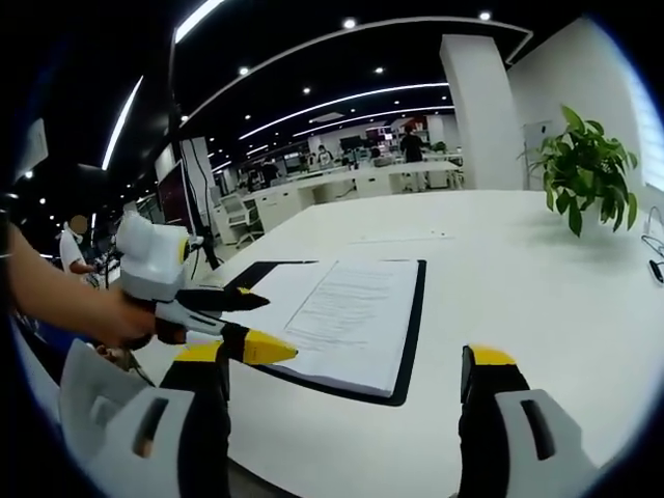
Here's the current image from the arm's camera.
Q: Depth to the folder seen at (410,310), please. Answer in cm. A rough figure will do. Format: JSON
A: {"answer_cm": 31}
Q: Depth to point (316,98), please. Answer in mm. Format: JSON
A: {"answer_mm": 4234}
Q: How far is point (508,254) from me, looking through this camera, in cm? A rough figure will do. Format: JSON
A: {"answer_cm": 38}
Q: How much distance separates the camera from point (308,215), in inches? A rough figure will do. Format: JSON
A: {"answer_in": 42}
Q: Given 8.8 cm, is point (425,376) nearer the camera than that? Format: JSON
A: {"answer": false}
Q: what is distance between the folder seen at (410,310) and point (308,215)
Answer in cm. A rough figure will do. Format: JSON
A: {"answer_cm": 84}
